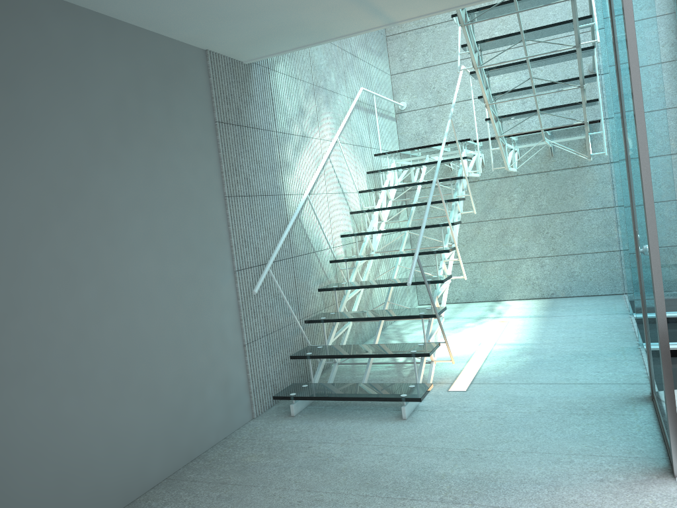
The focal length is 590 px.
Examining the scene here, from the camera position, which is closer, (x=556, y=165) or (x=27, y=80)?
(x=27, y=80)

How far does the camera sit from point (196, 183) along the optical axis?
116 inches

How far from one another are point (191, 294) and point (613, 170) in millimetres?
3560

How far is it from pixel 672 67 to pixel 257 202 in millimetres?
2585

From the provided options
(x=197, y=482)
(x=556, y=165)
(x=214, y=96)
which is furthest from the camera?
(x=556, y=165)

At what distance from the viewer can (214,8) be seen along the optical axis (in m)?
2.56

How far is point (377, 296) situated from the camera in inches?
201

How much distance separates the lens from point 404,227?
404 cm

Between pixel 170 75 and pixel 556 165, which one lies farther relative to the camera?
pixel 556 165

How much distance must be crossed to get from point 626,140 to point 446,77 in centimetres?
342

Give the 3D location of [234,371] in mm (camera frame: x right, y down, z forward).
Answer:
(-546, 722, 3074)

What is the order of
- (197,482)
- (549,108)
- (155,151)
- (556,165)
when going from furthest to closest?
(556,165) → (549,108) → (155,151) → (197,482)

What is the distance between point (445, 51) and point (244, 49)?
3.19 m

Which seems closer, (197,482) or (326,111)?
(197,482)

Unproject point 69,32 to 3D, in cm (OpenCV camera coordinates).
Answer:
(-106, -79, 230)

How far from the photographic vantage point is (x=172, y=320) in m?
2.68

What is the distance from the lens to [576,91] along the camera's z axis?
5.41 meters

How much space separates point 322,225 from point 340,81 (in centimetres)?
134

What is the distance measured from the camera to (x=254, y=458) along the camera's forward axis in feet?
8.63

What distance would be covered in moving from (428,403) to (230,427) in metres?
1.04

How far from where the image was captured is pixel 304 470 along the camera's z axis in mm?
2441

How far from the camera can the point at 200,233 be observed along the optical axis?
115 inches

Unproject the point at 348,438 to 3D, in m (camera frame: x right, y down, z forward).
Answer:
(0.04, 0.96, 2.73)
